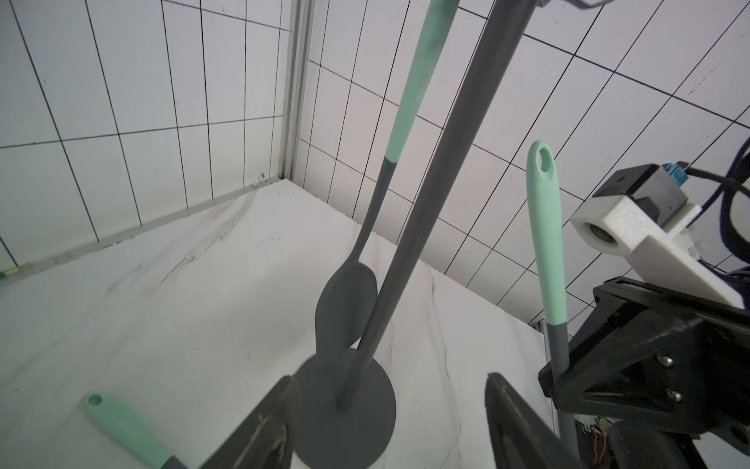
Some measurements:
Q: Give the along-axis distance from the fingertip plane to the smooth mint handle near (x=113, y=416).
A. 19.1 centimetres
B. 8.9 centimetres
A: B.
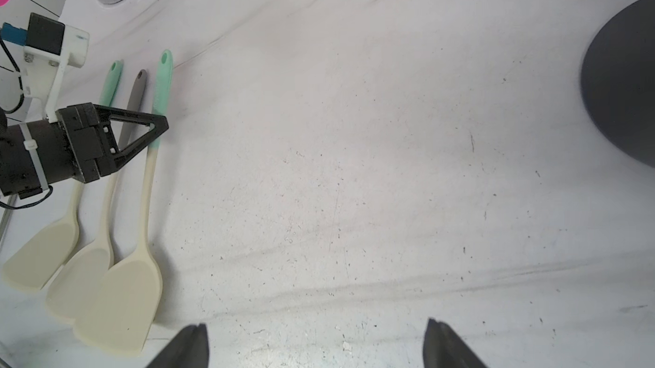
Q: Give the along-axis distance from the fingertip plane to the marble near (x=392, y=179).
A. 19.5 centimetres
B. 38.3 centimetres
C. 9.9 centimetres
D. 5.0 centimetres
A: A.
